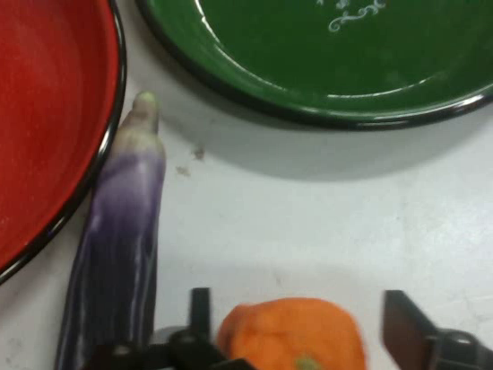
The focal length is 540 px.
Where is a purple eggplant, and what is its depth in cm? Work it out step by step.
Location: (111, 295)
Endpoints: (77, 253), (156, 267)
Size in the image = sqrt((156 - 77)**2 + (267 - 253)**2) = 80 px
Physical size ~ 3.2 cm
Depth = focal length * physical size / size in the image = 540 * 3.2 / 80 = 21.6 cm
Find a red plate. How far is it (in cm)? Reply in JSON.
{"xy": [21, 76], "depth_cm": 27.4}
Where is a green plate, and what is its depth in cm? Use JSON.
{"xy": [336, 63], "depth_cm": 26.7}
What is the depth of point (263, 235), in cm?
24.2
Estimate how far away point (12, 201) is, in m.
0.250
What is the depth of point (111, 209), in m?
0.217
